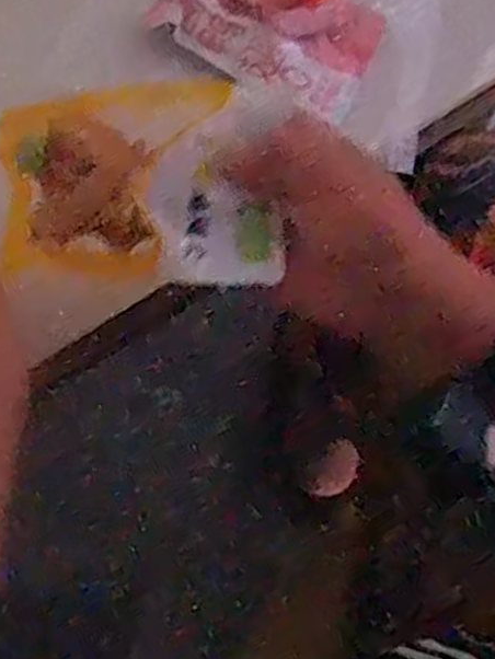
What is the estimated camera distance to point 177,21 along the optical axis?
1.415ft

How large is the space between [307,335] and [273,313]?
0.050 ft

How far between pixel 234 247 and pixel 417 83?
0.177 meters

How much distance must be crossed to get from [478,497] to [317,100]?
0.739 feet

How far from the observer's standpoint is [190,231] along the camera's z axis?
1.058 ft

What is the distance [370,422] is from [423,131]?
0.621ft

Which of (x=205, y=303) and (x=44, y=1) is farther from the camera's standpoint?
(x=44, y=1)

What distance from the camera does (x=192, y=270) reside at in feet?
1.053

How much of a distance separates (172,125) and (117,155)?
0.025 m

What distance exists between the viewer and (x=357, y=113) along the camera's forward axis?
429 millimetres

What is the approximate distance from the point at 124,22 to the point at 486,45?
19.3cm

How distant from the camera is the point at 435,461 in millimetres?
294

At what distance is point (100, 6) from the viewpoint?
17.22 inches

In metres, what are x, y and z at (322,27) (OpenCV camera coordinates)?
(0.040, -0.162, 0.440)

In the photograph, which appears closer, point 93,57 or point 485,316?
point 485,316

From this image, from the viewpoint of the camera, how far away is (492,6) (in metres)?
0.447

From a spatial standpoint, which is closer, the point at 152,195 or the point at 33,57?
the point at 152,195

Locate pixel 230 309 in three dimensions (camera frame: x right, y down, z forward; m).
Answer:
(-0.007, -0.008, 0.317)

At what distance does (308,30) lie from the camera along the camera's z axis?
43.8 cm

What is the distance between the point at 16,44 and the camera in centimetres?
42.9

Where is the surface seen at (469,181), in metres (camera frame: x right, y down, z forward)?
(0.113, -0.077, 0.436)
